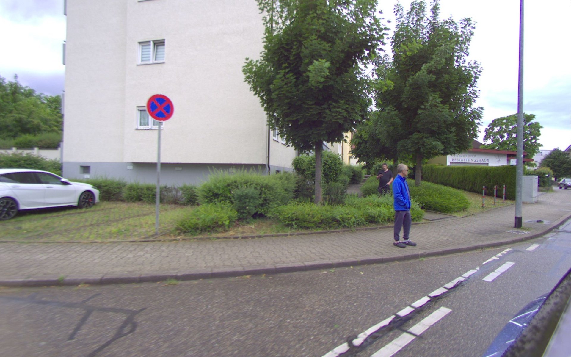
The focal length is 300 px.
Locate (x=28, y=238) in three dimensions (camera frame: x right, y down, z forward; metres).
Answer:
(-5.43, 1.31, 6.35)

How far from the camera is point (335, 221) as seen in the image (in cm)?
754

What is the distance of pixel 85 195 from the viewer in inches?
435

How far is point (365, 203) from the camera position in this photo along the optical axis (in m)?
9.06

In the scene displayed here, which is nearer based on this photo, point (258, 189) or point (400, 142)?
point (258, 189)

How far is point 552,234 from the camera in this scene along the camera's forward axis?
8.00 m

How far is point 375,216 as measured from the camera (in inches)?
317

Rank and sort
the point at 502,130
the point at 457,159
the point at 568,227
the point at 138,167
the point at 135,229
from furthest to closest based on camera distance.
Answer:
the point at 502,130
the point at 457,159
the point at 138,167
the point at 568,227
the point at 135,229

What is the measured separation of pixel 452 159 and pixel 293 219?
3037cm

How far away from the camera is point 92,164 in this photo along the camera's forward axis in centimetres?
1459

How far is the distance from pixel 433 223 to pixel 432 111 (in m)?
4.62

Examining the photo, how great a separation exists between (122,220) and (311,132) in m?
5.92

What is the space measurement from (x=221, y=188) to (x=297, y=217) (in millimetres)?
2337

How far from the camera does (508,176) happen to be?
17.6 meters

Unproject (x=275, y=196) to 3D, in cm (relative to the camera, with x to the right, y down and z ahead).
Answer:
(-19, 59, 838)

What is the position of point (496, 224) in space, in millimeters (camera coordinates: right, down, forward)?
(6444, 1428, 8870)

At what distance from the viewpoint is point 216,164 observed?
1277cm

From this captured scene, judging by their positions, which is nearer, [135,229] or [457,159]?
[135,229]

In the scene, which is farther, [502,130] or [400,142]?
[502,130]

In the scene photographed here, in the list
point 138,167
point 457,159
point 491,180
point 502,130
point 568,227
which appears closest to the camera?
point 568,227

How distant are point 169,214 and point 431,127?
1031 centimetres

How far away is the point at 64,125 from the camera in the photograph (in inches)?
593

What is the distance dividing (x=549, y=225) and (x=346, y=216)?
6585 mm
